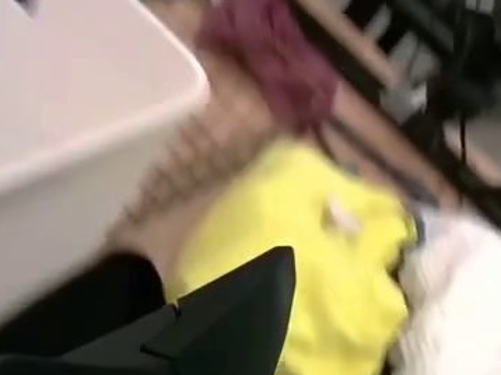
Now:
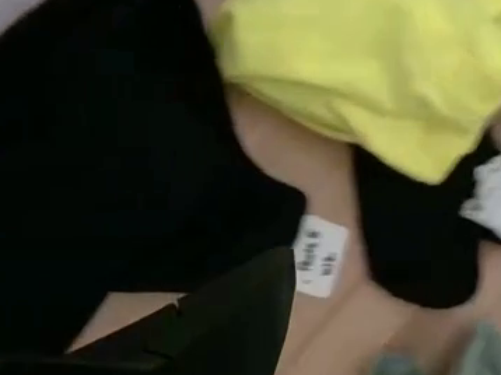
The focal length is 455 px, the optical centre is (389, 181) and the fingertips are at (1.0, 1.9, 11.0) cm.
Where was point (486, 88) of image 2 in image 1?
[385, 320]
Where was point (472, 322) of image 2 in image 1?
out of view
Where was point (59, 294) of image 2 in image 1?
out of view
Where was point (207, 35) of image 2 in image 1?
[162, 301]
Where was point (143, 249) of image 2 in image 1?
out of view
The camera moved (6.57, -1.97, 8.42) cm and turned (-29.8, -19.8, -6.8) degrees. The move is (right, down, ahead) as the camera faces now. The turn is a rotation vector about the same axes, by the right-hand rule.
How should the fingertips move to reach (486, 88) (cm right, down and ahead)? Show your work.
Match in image 1: (385, 320)
Lens distortion: small
Corrected for the turn = (385, 320) rotated by (29.8, 19.8, 6.8) degrees = (547, 85)
Disparity in x = 547 − 486 = 61 px
Pixels from centre = 547 − 389 = 158 px
Depth = (focal length × move right − pixels from centre × move ahead) ÷ disparity = (455 × 6.57 − 158 × 8.42) ÷ 61 = (2989.35 − 1330.36) ÷ 61 = 1658.99 ÷ 61 = 27.2 cm
Right of the camera = (x − centre x) × depth ÷ focal length = (486 − 389) × 27.2 ÷ 455 = 5.8 cm
Down from the camera = (y − centre y) × depth ÷ focal length = (88 − 181) × 27.2 ÷ 455 = -5.6 cm
From the fingertips = (right, down, depth) − fingertips = (5.8, -5.6, 27.2) − (1.0, 1.9, 11.0) = (4.8, -7.5, 16.2) cm
Would closing now pinch that exact spot? no
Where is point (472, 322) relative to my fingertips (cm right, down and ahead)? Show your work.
Match in image 1: out of view, so can't triangulate
Depth ≈ 35.0 cm
Right of the camera = (x − centre x) × depth ÷ focal length = (472 − 389) × 35.0 ÷ 455 = 6.4 cm
Down from the camera = (y − centre y) × depth ÷ focal length = (322 − 181) × 35.0 ÷ 455 = 10.8 cm
From the fingertips = (right, down, depth) − fingertips = (6.4, 10.8, 35.0) − (1.0, 1.9, 11.0) = (5.4, 8.9, 24.0) cm
Would closing now pinch that exact spot? no
